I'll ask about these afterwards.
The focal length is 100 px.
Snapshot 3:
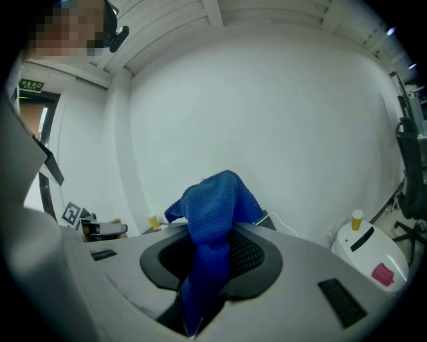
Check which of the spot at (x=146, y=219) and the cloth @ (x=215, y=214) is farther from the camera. The spot at (x=146, y=219)
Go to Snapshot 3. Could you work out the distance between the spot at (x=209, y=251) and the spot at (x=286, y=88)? Roughly 49 inches
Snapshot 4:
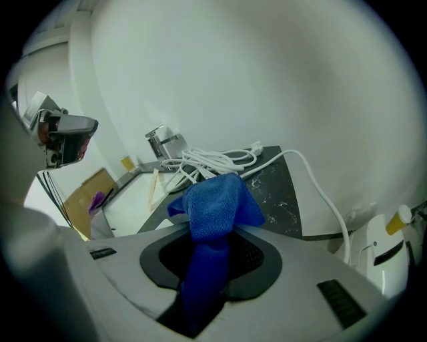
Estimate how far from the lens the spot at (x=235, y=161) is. Roughly 13 inches
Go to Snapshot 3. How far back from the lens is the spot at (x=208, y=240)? Roughly 3 inches
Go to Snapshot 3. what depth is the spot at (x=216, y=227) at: Roughly 3 inches
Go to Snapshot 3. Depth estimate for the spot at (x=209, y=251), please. Roughly 3 inches
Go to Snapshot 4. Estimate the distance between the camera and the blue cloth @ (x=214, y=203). Roughly 4 inches
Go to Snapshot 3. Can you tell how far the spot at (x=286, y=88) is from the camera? Roughly 26 inches
